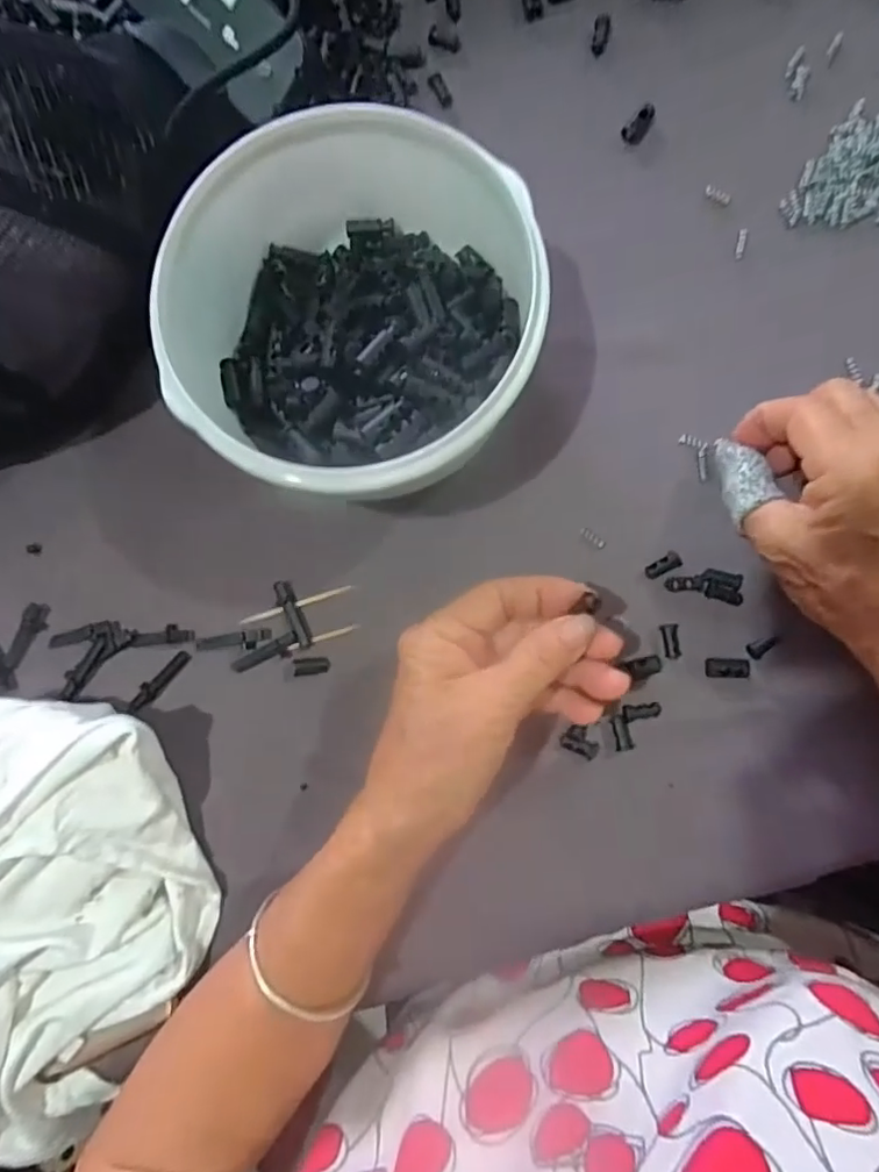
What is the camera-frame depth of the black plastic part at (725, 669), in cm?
31.3
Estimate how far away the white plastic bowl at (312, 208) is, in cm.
30.8
